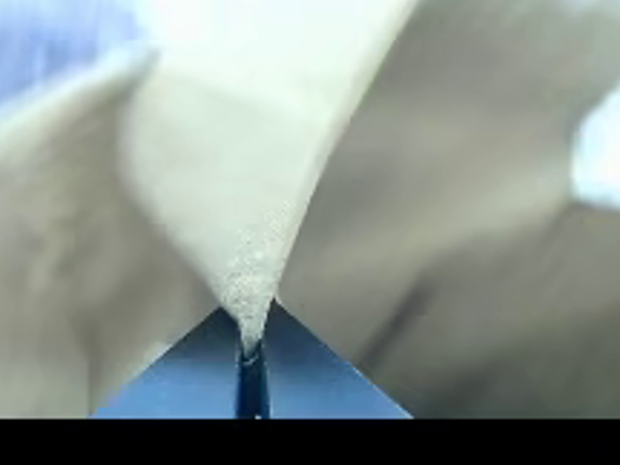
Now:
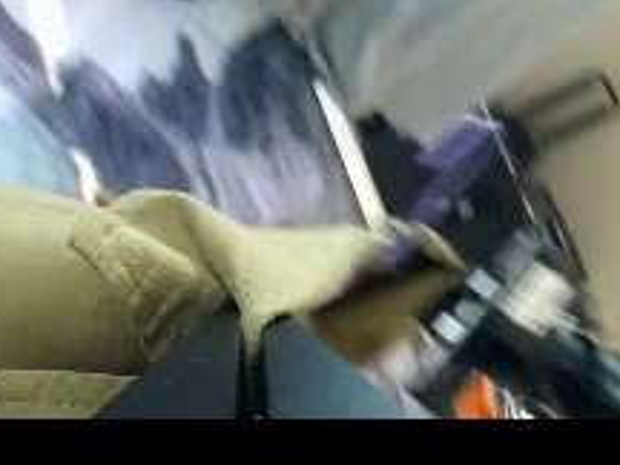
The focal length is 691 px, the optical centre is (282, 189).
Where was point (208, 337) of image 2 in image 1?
on the gripper
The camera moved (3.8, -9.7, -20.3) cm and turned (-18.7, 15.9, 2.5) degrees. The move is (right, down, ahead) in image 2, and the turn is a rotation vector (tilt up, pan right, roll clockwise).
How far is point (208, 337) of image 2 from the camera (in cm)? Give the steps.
Match in image 1: it moves with the camera, so can't triangulate
Estimated depth ≈ 14.1 cm
